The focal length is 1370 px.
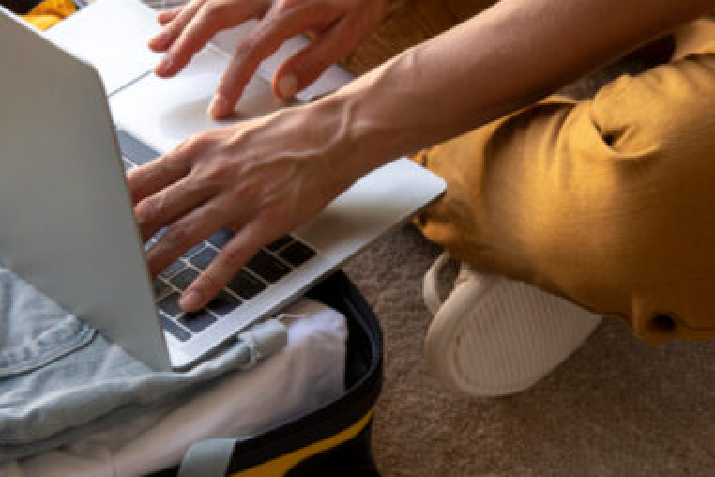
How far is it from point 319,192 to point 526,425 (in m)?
0.35

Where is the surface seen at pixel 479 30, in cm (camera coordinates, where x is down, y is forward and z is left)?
(-16, 105, -9)

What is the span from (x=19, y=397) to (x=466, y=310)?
15.5 inches

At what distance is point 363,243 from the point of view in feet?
3.52

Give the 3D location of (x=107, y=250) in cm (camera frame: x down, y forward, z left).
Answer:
(1, 91, 17)

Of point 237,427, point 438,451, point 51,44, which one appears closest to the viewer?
point 51,44

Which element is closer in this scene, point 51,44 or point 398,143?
point 51,44

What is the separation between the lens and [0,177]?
3.14ft

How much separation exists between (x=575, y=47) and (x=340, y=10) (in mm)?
227

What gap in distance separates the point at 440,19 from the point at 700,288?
1.19 feet

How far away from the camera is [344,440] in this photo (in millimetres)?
1061

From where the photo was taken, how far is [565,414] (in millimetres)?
1257

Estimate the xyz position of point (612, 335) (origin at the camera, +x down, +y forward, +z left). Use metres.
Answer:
(0.09, 1.33, -0.25)

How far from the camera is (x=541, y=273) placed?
1.14 meters

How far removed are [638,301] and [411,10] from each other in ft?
1.17

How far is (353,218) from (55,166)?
0.28 m

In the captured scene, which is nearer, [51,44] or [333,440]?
[51,44]

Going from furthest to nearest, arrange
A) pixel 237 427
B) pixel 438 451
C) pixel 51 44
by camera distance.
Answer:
1. pixel 438 451
2. pixel 237 427
3. pixel 51 44

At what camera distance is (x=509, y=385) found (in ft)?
4.09

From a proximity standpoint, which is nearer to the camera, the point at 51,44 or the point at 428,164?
the point at 51,44

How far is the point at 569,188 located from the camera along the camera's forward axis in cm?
111

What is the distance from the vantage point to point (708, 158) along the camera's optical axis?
1.07 m

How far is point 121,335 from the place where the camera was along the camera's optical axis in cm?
99
